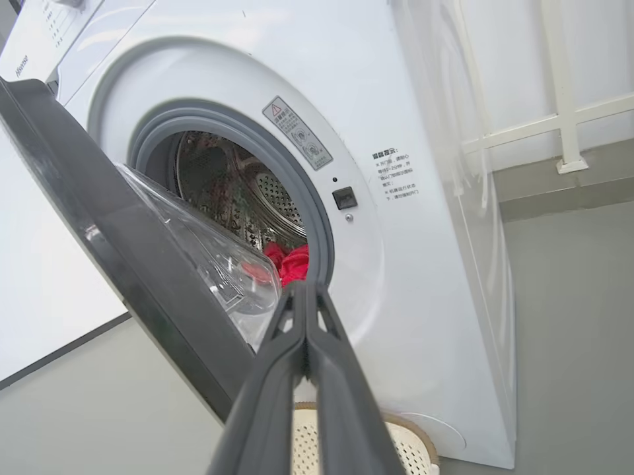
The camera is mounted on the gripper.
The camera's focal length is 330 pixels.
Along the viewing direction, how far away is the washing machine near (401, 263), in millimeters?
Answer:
327 millimeters
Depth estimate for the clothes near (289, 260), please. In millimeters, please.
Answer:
520 millimeters
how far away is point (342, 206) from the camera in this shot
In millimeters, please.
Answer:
339 millimeters
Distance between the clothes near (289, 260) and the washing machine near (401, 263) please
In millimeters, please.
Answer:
232 millimeters
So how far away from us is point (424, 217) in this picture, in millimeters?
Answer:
291 millimeters
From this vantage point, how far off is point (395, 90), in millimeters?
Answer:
245 millimeters
